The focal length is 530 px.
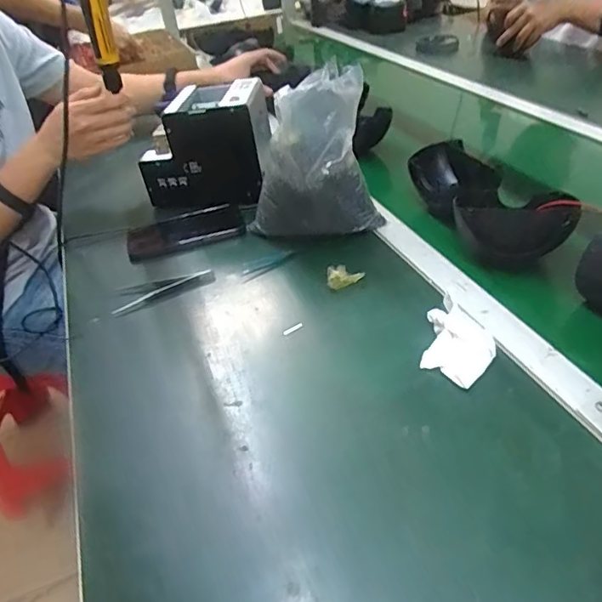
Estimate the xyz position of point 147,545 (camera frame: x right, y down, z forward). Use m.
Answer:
(-0.113, 0.179, 0.387)

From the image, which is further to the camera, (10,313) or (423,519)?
(10,313)

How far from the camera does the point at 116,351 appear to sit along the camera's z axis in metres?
0.568

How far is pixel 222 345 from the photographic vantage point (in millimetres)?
544

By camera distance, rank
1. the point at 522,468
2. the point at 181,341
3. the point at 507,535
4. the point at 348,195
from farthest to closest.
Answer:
1. the point at 348,195
2. the point at 181,341
3. the point at 522,468
4. the point at 507,535

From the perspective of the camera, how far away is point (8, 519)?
1.196 m

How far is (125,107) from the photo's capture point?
802mm

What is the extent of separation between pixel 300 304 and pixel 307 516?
0.819ft

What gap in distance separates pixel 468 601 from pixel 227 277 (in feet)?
1.390

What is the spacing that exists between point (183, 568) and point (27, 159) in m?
0.665

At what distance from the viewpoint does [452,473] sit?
0.405 meters

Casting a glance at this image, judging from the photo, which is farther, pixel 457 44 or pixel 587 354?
pixel 457 44

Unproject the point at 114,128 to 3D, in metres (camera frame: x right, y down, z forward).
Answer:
(-0.285, -0.263, 0.807)

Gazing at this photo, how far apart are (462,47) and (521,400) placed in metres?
1.212

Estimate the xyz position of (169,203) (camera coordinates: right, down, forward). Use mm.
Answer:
(-201, -149, 807)

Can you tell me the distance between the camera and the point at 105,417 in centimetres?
48.7

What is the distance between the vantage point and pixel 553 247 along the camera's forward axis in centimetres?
58.4

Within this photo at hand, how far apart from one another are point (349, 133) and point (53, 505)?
1.063m

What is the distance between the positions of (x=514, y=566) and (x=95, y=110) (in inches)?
30.92

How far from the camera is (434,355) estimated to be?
0.494m

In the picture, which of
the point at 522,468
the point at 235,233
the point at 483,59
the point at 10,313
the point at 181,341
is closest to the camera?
the point at 522,468

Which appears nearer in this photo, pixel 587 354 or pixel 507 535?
pixel 507 535

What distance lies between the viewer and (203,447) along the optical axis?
1.469 ft
